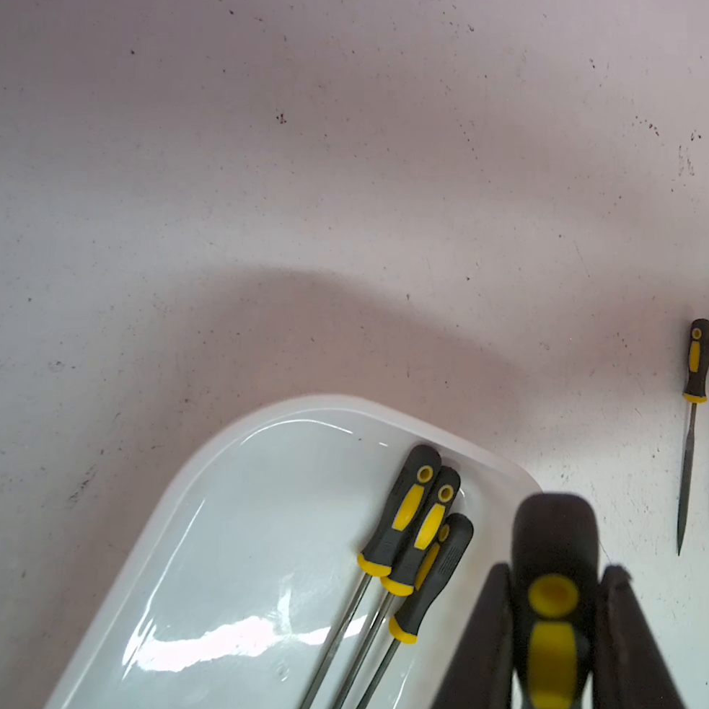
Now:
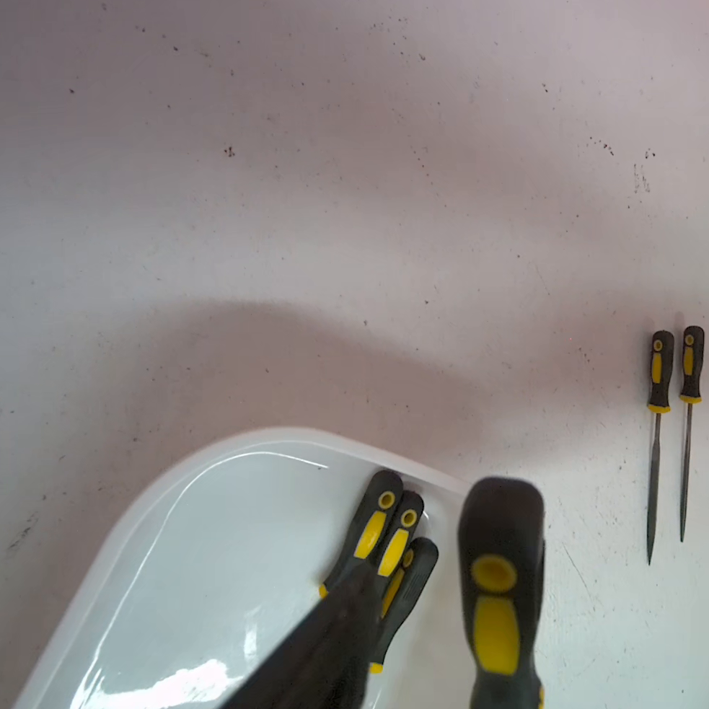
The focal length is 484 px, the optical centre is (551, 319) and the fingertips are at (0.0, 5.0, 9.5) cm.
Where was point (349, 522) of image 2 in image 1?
[388, 494]
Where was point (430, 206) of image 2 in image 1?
[475, 181]
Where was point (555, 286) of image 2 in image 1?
[595, 268]
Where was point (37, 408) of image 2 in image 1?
[96, 365]
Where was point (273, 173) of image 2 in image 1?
[323, 142]
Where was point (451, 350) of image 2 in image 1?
[491, 328]
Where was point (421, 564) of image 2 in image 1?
[456, 540]
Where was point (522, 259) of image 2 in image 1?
[563, 239]
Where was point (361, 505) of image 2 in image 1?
[400, 478]
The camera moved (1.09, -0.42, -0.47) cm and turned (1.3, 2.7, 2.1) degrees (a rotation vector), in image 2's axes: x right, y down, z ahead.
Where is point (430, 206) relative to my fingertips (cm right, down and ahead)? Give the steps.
In image 1: (475, 181)
Lens distortion: small
With the camera's turn undone = (475, 181) rotated by (-1.3, -2.7, -2.1) degrees = (447, 195)
Disparity in x = 447 - 430 = 17 px
Pixels from centre = 447 - 551 = -104 px
Depth = (focal length * move right - pixels from centre * move ahead) / disparity = (484 * 1.09 - (-104) * (-0.47)) / 17 = (527.56 - 48.88) / 17 = 478.68 / 17 = 28.2 cm
Right of the camera: about -7.0 cm
Down from the camera: about -6.2 cm
Offset = (right, down, depth) - fingertips = (-7.0, -6.2, 28.2) - (0.0, 5.0, 9.5) = (-7.0, -11.2, 18.7) cm
Between the fingers? no
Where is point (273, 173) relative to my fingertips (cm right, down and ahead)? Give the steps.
In image 1: (323, 142)
Lens distortion: small
With the camera's turn undone = (323, 142) rotated by (-1.3, -2.7, -2.1) degrees = (290, 159)
Disparity in x = 290 - 273 = 17 px
Pixels from centre = 290 - 551 = -261 px
Depth = (focal length * move right - pixels from centre * move ahead) / disparity = (484 * 1.09 - (-261) * (-0.47)) / 17 = (527.56 - 122.67) / 17 = 404.89 / 17 = 23.8 cm
Right of the camera: about -13.7 cm
Down from the camera: about -6.8 cm
Offset = (right, down, depth) - fingertips = (-13.7, -6.8, 23.8) - (0.0, 5.0, 9.5) = (-13.7, -11.8, 14.3) cm
Between the fingers? no
